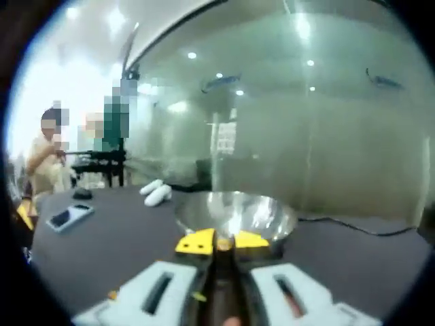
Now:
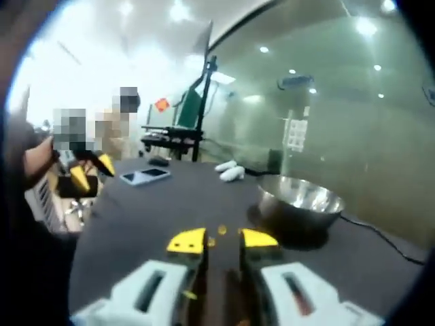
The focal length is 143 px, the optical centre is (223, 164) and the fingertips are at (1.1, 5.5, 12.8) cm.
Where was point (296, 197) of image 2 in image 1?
[232, 213]
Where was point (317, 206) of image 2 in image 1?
[259, 222]
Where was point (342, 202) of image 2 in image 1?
[292, 212]
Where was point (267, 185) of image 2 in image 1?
[191, 210]
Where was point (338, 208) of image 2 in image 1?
[287, 221]
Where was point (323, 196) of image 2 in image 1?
[265, 209]
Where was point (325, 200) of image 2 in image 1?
[268, 213]
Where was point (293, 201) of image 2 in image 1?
[229, 218]
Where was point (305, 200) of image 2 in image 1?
[243, 215]
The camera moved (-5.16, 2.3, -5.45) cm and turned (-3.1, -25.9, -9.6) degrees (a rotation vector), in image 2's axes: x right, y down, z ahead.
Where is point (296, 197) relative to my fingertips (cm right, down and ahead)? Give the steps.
In image 1: (232, 213)
Lens distortion: too large to triangulate
Depth by eye: about 31.4 cm
Right of the camera: about 17.7 cm
Down from the camera: about 8.3 cm
Offset = (right, down, depth) - fingertips = (17.7, 8.3, 31.4) - (1.1, 5.5, 12.8) = (16.6, 2.8, 18.6) cm
Would the fingertips close on that exact spot? no
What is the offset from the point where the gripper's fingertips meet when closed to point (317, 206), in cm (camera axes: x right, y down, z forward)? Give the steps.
In image 1: (259, 222)
Lens distortion: too large to triangulate
Depth by eye: about 26.9 cm
Right of the camera: about 21.4 cm
Down from the camera: about 9.6 cm
Offset = (right, down, depth) - fingertips = (21.4, 9.6, 26.9) - (1.1, 5.5, 12.8) = (20.3, 4.1, 14.1) cm
Would the fingertips close on that exact spot? no
